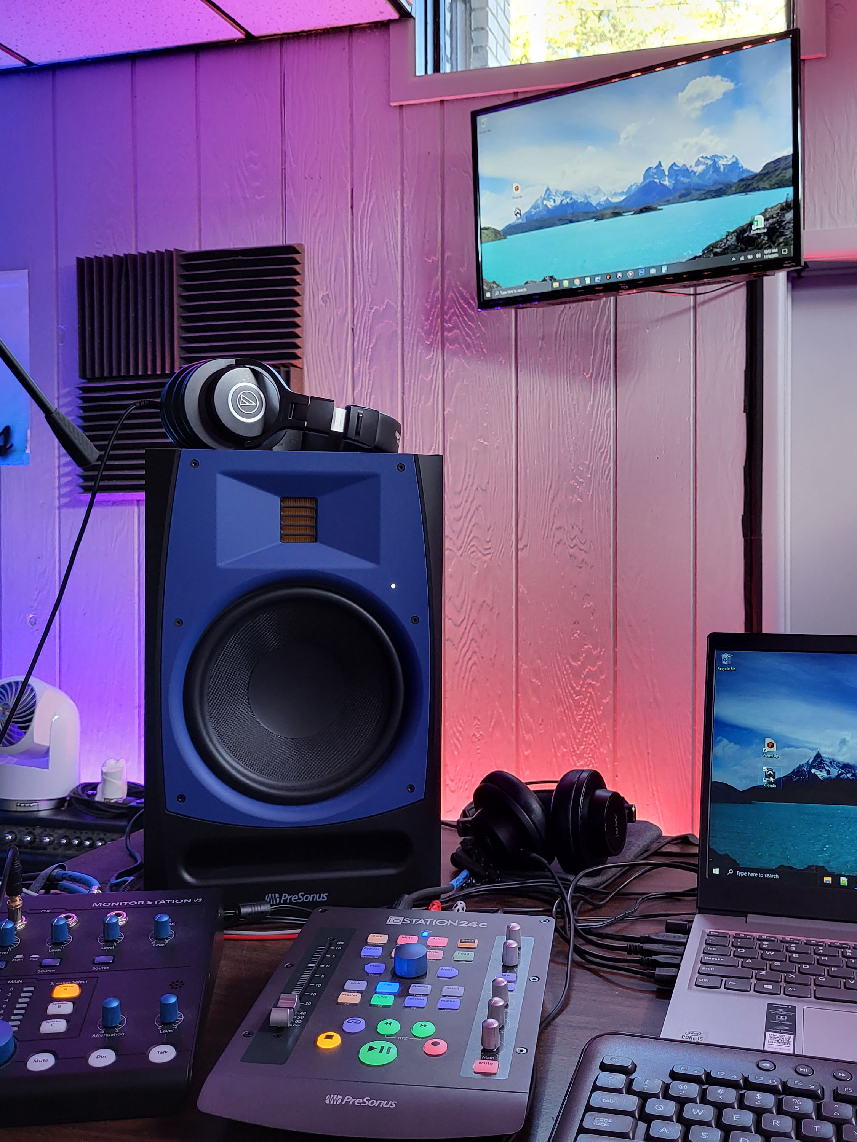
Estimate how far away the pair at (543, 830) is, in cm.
113.5
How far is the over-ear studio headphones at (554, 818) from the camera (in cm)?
113.5
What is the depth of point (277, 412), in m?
1.03
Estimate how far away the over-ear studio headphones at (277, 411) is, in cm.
107.0
